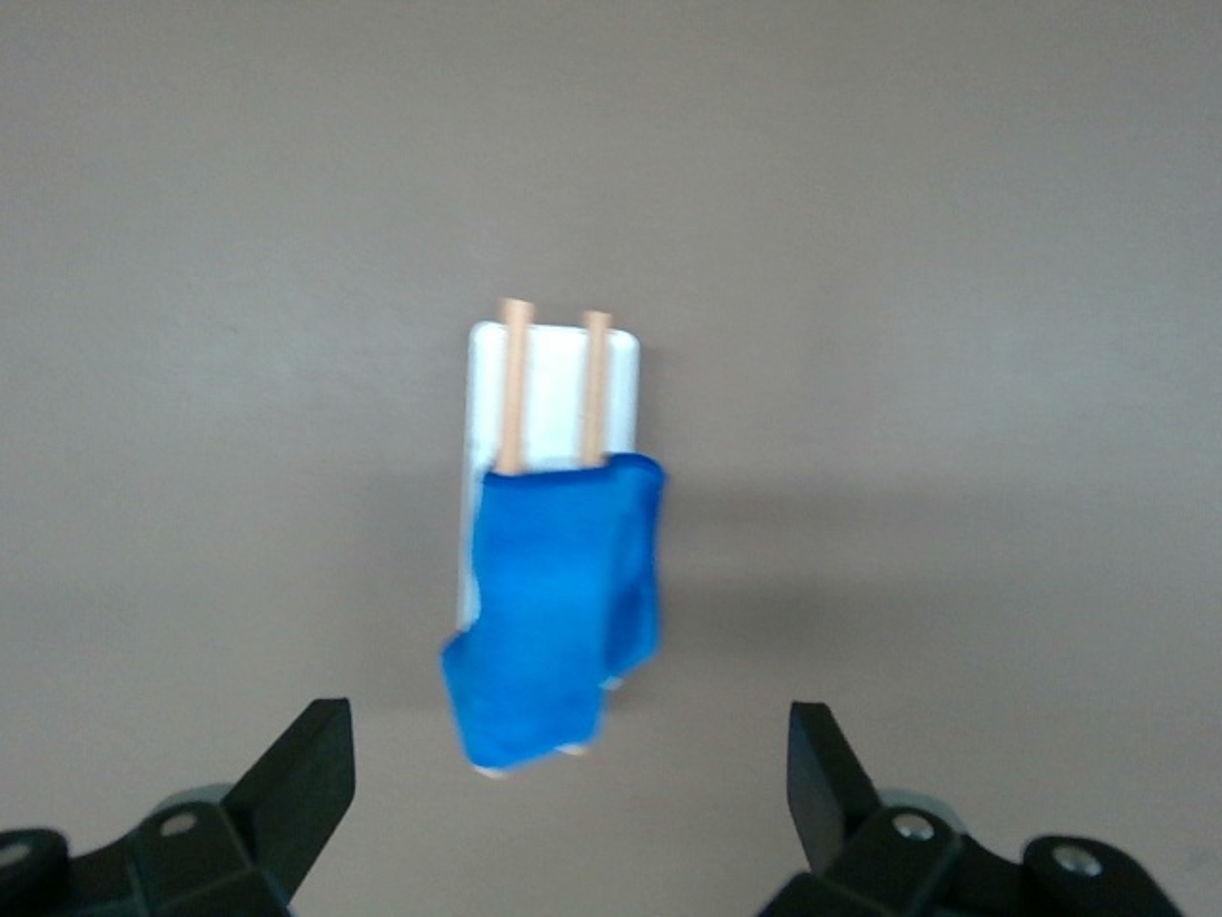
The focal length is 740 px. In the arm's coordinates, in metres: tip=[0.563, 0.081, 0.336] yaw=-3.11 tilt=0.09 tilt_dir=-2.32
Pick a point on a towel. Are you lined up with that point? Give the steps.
Towel: pixel (560, 602)
Where the gripper would land: (571, 576)
Error right in the picture ≈ -0.005 m
Error up in the picture ≈ -0.013 m
Picture right, in the arm's axes = (cos(yaw), sin(yaw)) = (cos(-3.11), sin(-3.11)) = (-1.000, -0.032)
Picture up, in the arm's axes = (-sin(yaw), cos(yaw)) = (0.032, -1.000)
Move = error right × picture right + error up × picture up = -0.005 × (-1.000, -0.032) + (-0.013) × (0.032, -1.000) = (0.005, 0.013) m
Target = tip + move = (0.563, 0.081) + (0.005, 0.013) = (0.568, 0.094) m
Distance to move = √(0.005² + 0.013²) = 0.014 m
Lined up (within 0.02 m)? 0.014 < 0.02, so yes
